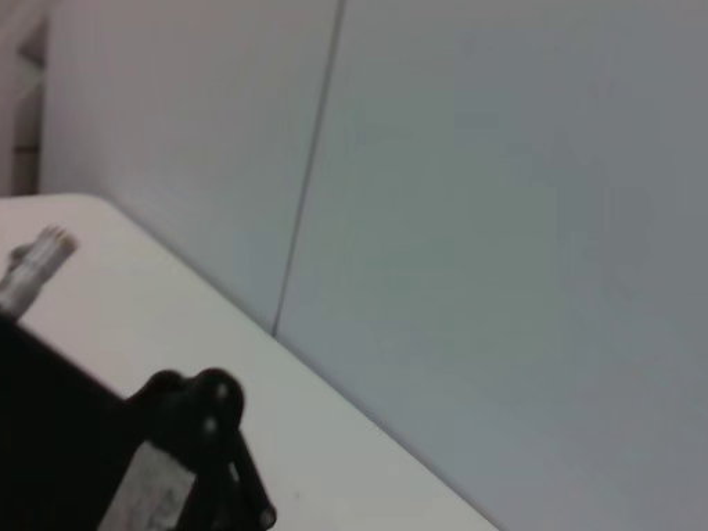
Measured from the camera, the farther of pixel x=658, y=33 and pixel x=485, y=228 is pixel x=485, y=228.
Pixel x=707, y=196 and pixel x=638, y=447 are 12cm apart.
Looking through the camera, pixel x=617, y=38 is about 37cm away.
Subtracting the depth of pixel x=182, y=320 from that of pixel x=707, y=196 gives -23cm.
